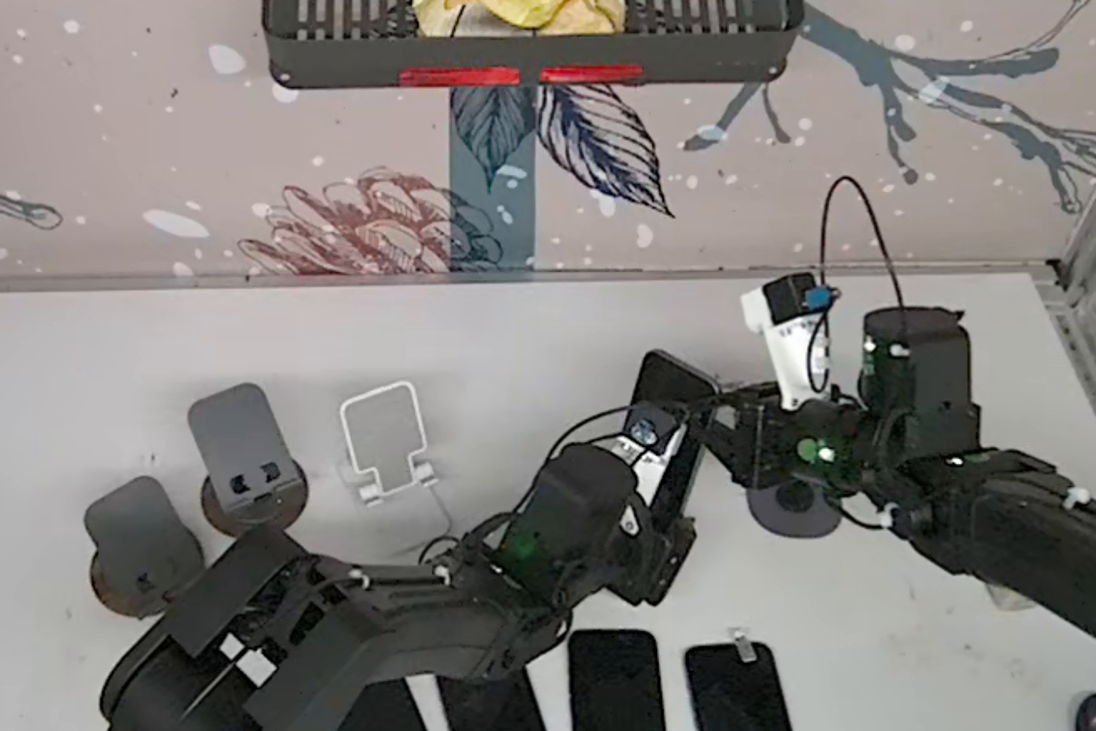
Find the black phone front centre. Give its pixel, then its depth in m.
(739, 705), 0.943 m
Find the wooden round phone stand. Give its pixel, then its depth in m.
(252, 479), 1.011 m
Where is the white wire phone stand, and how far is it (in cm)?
(384, 431), 99.7 cm
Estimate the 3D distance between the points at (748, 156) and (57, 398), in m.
0.71
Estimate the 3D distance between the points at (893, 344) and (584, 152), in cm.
49.7
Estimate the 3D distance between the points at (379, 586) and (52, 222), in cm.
74.3
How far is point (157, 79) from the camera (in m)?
1.10
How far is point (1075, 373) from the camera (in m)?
1.18
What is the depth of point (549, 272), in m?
1.28
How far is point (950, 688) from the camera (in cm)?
95.3
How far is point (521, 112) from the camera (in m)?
1.15
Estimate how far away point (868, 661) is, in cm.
95.7
